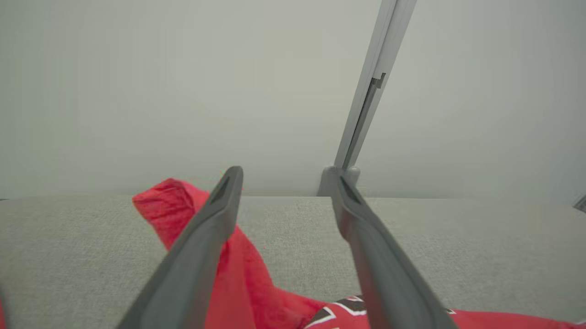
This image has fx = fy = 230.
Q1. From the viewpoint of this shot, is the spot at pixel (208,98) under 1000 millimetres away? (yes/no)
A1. yes

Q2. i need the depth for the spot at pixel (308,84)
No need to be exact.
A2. 488 millimetres

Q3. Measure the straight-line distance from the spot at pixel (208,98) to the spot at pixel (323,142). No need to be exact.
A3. 292 millimetres

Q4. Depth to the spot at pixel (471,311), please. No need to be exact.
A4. 215 millimetres

